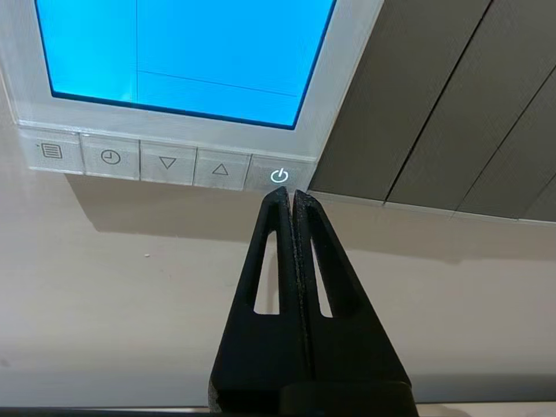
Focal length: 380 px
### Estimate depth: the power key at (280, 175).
119 millimetres

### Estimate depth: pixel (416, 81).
106 millimetres

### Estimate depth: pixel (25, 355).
213 millimetres

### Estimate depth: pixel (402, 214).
163 millimetres

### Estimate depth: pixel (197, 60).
92 millimetres

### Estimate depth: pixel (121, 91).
95 millimetres

